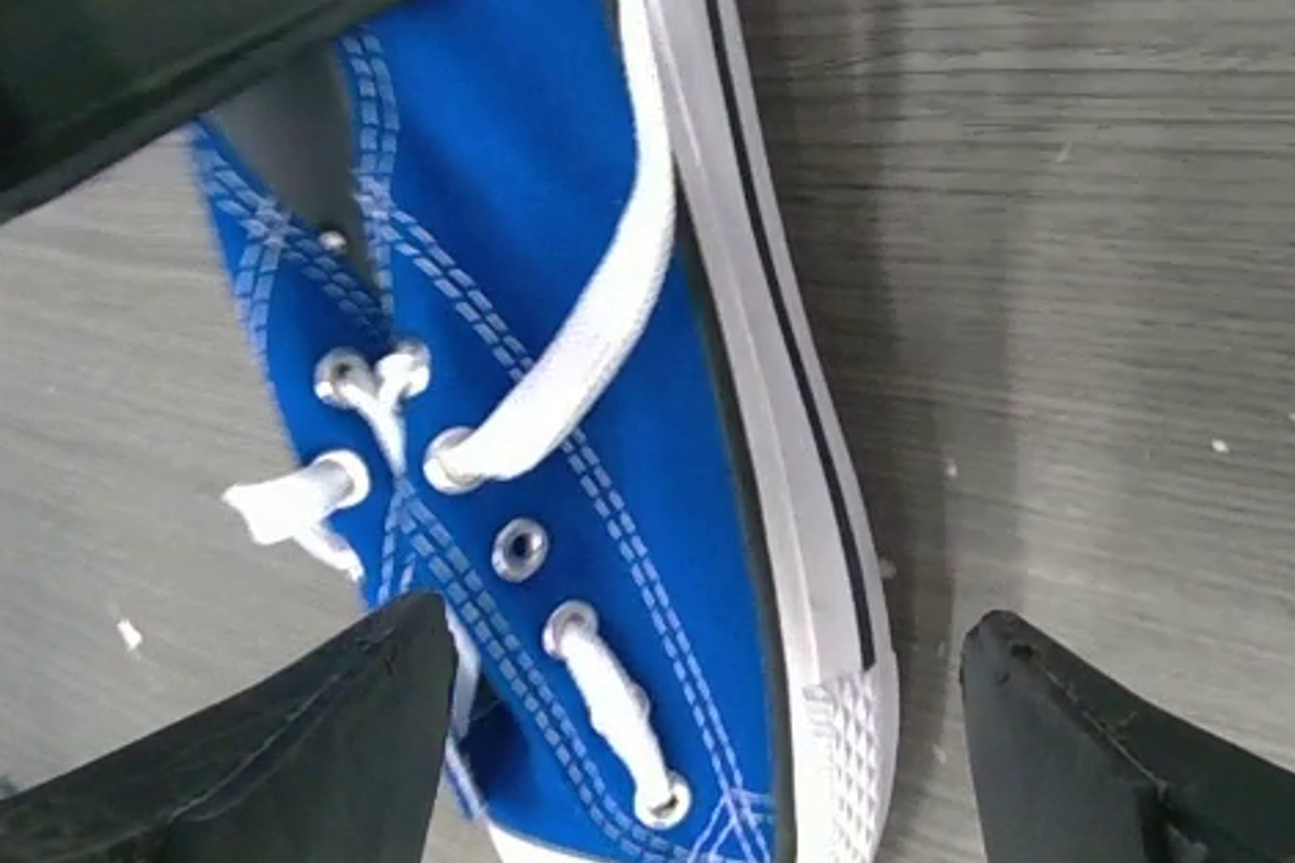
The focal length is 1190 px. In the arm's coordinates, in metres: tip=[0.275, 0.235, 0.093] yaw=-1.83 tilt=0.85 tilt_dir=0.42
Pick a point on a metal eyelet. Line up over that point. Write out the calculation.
Metal eyelet: at (521, 545)
Where the gripper would land: (856, 554)
Offset right in the image ~ -0.049 m
Offset up in the image ~ -0.003 m
Image right, in the arm's axes = (cos(yaw), sin(yaw)) = (cos(-1.83), sin(-1.83)) = (-0.256, -0.967)
Image up, in the arm's axes = (-sin(yaw), cos(yaw)) = (0.967, -0.256)
Move = offset right * image right + offset up * image up = -0.049 * (-0.256, -0.967) + (-0.003) * (0.967, -0.256) = (0.010, 0.048) m
Target = tip + move = (0.275, 0.235) + (0.010, 0.048) = (0.285, 0.283) m
Length of the move = sqrt(0.010**2 + 0.048**2) = 0.049 m
Lined up before moving (within 0.02 m)? 0.049 >= 0.02, so no
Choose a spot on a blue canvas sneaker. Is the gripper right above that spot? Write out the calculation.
Blue canvas sneaker: at (529, 342)
Where the gripper would land: (856, 554)
Offset right in the image ~ -0.043 m
Offset up in the image ~ 0.031 m
Image right, in the arm's axes = (cos(yaw), sin(yaw)) = (cos(-1.83), sin(-1.83)) = (-0.256, -0.967)
Image up, in the arm's axes = (-sin(yaw), cos(yaw)) = (0.967, -0.256)
Move = offset right * image right + offset up * image up = -0.043 * (-0.256, -0.967) + 0.031 * (0.967, -0.256) = (0.041, 0.034) m
Target = tip + move = (0.275, 0.235) + (0.041, 0.034) = (0.316, 0.269) m
Length of the move = sqrt(0.041**2 + 0.034**2) = 0.053 m
Lined up (within 0.02 m)? 0.053 >= 0.02, so no
